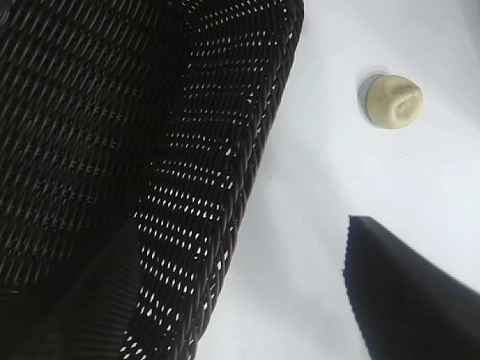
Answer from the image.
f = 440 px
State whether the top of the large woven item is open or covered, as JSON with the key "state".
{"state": "open"}
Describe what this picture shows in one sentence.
A dark woven basket sits on a white surface beside a small, round, pale yellowish object, with a blurry dark gripper finger at the lower right.
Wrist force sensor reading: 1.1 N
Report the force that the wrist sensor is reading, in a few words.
1.1 N
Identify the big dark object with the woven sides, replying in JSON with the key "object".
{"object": "basket"}
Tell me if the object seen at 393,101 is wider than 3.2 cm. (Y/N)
Y.
